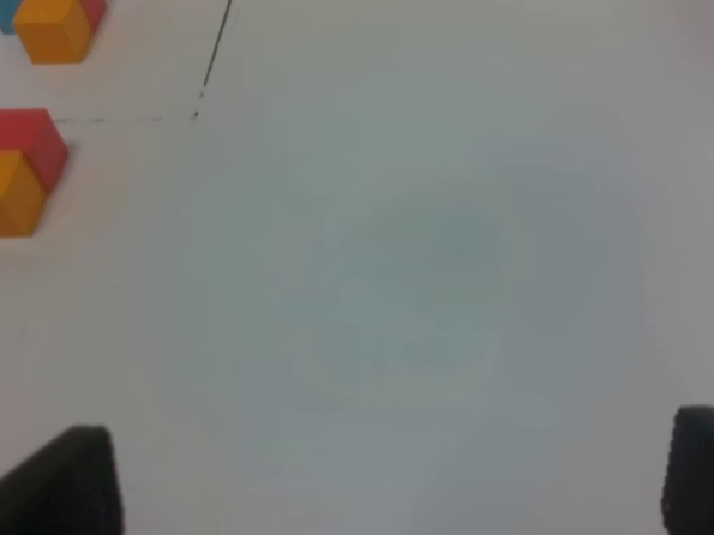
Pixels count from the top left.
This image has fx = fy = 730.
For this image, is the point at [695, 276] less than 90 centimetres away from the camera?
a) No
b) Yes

b) Yes

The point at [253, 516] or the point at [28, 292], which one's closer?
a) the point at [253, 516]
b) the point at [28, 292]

a) the point at [253, 516]

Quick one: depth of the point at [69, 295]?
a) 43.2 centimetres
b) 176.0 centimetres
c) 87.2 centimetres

a) 43.2 centimetres

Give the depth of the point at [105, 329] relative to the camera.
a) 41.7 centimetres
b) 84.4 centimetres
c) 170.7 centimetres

a) 41.7 centimetres

